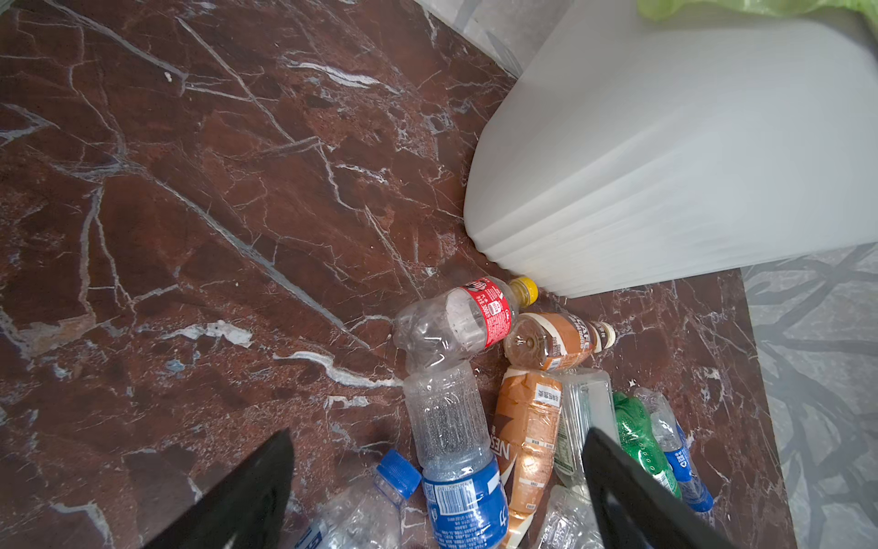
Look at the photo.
If the gripper moves 4.7 centimeters in the direction it points, is it still short of the blue label near [468, 508], or not?
Answer: yes
Can you tell how far the green bottle is from the camera, in centimeters?
Answer: About 32.7 centimeters from the camera.
What left/right and up/down correction puts the blue label near [468, 508] dead ahead of the jaws, in centimeters?
Answer: You'd go 2.4 centimeters right and 15.4 centimeters down.
Which way is the green bottle from the fingertips, left or right, and how far, in centimeters?
Answer: Around 21.7 centimeters right.
